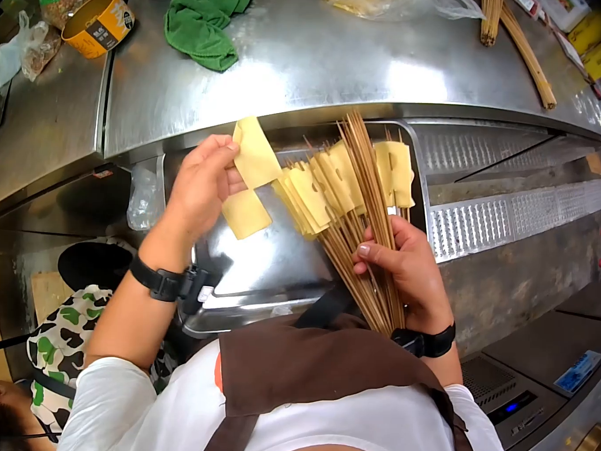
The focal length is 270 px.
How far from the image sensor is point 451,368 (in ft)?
0.969

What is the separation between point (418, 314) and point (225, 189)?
0.279 metres

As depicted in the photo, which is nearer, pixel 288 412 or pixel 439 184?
pixel 288 412

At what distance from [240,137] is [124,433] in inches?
12.26

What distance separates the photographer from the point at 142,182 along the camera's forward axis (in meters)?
0.386

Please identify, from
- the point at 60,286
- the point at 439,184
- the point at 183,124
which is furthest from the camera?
the point at 439,184

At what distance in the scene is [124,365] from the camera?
210 millimetres

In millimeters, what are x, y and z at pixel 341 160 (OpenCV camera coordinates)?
(58, -88, 364)

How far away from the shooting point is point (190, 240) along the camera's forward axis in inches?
10.62

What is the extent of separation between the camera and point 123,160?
379 millimetres

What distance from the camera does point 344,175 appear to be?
36.1cm

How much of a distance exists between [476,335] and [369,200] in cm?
129.3

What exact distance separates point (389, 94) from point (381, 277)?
9.25 inches

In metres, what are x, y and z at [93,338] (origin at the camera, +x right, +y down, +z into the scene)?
(-0.237, 0.132, 0.227)

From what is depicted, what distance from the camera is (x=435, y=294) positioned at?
10.87 inches

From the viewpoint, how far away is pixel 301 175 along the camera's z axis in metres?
0.349

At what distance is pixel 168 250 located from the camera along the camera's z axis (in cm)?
25.3

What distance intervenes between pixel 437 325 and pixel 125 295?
0.361 metres

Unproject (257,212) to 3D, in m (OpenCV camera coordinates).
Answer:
(-0.063, -0.019, 0.389)

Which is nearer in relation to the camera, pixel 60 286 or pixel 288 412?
pixel 288 412

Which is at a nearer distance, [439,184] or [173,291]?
[173,291]

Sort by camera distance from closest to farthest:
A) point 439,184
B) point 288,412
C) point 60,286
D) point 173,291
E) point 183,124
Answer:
1. point 288,412
2. point 173,291
3. point 183,124
4. point 60,286
5. point 439,184

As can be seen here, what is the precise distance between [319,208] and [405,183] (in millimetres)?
129
